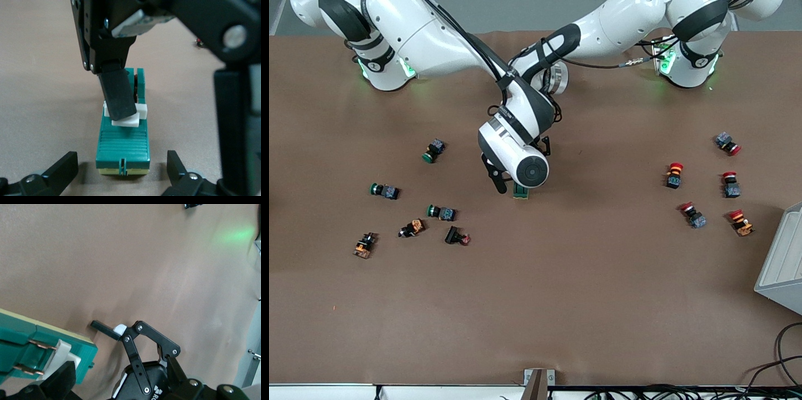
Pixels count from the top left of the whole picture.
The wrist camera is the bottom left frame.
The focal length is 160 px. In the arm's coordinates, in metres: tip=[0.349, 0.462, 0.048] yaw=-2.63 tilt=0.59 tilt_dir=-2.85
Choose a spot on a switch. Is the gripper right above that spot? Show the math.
Switch: at (44, 345)
Going straight down, the gripper lands at: (100, 340)
Error right in the picture ~ -0.065 m
Error up in the picture ~ 0.032 m (measured parallel to the ground, though from here the point appears below the landing spot)
Picture right, in the arm's axes = (cos(yaw), sin(yaw)) = (cos(-2.63), sin(-2.63)) = (-0.872, -0.490)
Picture up, in the arm's axes = (-sin(yaw), cos(yaw)) = (0.490, -0.872)
Move = error right * picture right + error up * picture up = -0.065 * (-0.872, -0.490) + 0.032 * (0.490, -0.872) = (0.072, 0.004) m
Target = tip + move = (0.349, 0.462) + (0.072, 0.004) = (0.421, 0.466) m
Length of the move = sqrt(0.072**2 + 0.004**2) = 0.072 m
Lined up (within 0.02 m)? 0.072 >= 0.02, so no
